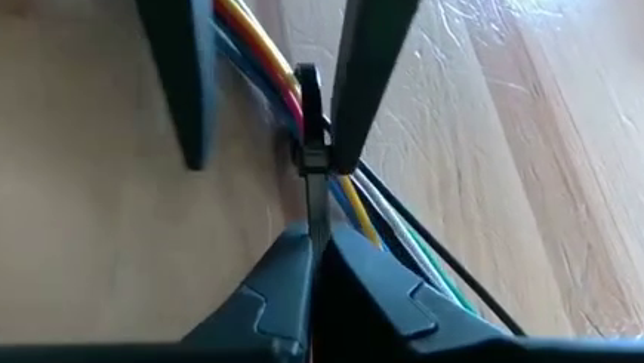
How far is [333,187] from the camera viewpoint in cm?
13.3

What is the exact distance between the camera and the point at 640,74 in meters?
0.23

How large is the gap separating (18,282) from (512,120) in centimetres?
16.0

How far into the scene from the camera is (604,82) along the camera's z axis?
21.5cm

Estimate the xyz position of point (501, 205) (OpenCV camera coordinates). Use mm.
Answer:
(56, 7, 158)

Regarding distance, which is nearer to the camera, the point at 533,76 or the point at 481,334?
the point at 481,334

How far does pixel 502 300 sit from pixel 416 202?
0.120ft

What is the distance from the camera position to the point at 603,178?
7.34 inches

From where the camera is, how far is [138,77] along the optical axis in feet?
0.39

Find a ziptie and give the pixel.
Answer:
(310,140)

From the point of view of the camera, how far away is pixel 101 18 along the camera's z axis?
0.12m

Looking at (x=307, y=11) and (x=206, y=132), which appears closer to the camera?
(x=206, y=132)

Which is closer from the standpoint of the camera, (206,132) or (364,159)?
(206,132)

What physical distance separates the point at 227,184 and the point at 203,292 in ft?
0.09

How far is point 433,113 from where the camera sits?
161mm

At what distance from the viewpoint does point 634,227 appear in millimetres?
183

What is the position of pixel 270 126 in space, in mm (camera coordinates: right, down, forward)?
(-14, -15, 131)
